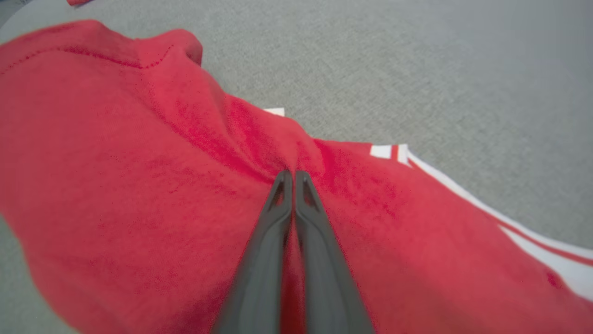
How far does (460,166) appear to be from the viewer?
12.1 cm

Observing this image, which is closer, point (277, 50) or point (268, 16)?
point (277, 50)

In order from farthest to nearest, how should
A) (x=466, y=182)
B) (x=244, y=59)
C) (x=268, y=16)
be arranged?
(x=268, y=16) > (x=244, y=59) > (x=466, y=182)

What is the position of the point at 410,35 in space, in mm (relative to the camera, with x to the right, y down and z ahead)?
(92, -104, 179)

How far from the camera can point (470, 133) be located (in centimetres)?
13.1

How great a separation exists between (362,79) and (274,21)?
94 millimetres

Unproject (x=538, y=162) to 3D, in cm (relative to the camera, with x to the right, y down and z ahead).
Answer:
(13.8, -0.1, 12.3)

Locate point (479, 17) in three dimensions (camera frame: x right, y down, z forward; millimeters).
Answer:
(169, -135, 199)

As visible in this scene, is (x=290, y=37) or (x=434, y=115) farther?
(x=290, y=37)

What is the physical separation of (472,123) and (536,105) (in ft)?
0.192

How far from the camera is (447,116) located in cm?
13.7

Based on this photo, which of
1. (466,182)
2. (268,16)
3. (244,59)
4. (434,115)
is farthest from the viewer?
(268,16)

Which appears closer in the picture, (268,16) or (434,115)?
(434,115)

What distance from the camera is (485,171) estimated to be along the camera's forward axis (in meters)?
0.119

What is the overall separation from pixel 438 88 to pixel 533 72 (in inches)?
3.51

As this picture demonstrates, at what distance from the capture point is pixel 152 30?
18.6 centimetres

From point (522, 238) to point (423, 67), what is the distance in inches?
4.71

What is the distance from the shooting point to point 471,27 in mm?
191

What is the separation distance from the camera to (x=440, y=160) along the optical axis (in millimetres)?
123

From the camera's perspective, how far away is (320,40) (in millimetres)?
173

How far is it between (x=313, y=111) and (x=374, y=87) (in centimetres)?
4.5

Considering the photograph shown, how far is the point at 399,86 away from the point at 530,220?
0.102 m

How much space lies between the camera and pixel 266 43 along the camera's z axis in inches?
6.76
